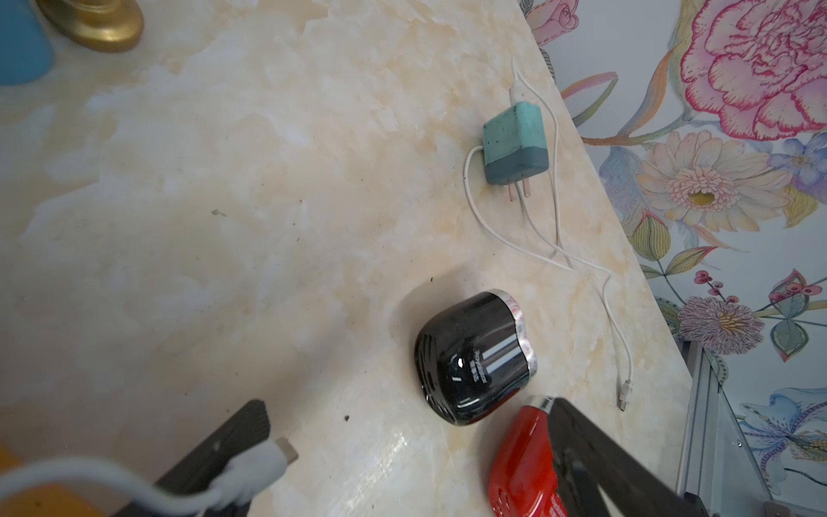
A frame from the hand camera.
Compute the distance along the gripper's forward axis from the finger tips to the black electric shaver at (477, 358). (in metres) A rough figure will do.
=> 0.05
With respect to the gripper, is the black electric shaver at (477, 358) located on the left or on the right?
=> right
